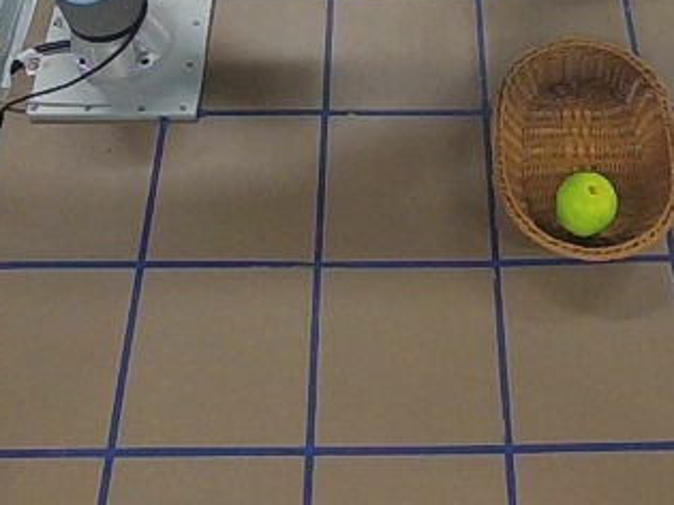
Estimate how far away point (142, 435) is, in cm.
95.6
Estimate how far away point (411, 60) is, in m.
1.227
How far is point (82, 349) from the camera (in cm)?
100.6
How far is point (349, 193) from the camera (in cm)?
111.6
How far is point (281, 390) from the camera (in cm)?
97.9
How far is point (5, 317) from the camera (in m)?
1.029
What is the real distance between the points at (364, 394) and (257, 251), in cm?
24.3
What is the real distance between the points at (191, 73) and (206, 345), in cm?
42.0
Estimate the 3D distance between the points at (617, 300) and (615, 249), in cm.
7.4
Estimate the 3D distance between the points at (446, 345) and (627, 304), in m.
0.244
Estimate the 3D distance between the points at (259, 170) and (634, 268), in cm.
53.7
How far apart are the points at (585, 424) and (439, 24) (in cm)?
63.6
